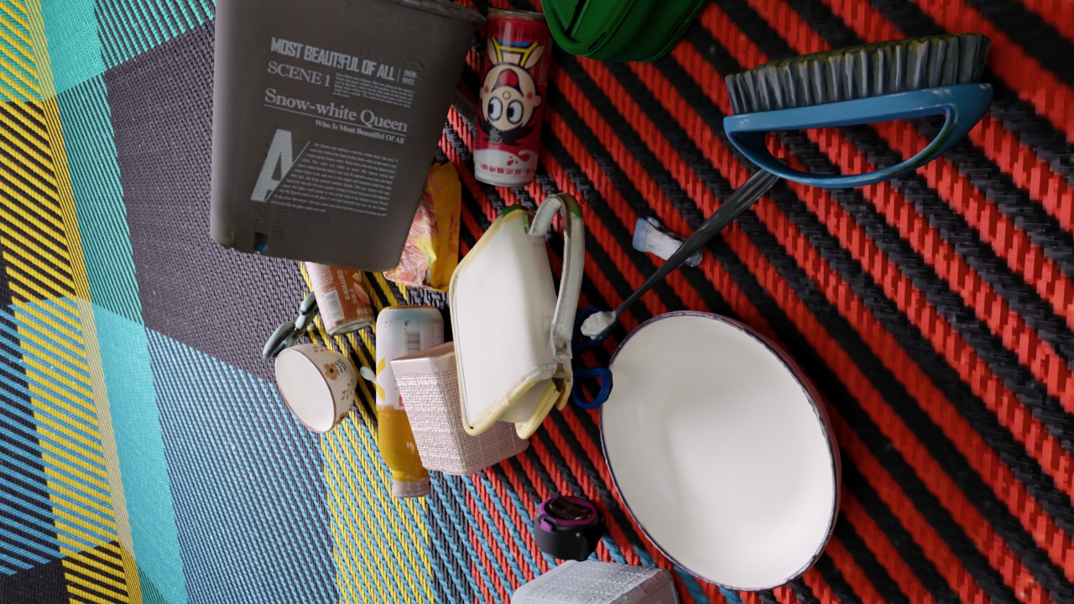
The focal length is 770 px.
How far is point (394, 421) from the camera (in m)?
0.741
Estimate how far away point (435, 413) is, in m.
0.833
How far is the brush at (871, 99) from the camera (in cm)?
41.4
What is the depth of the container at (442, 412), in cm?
71.4
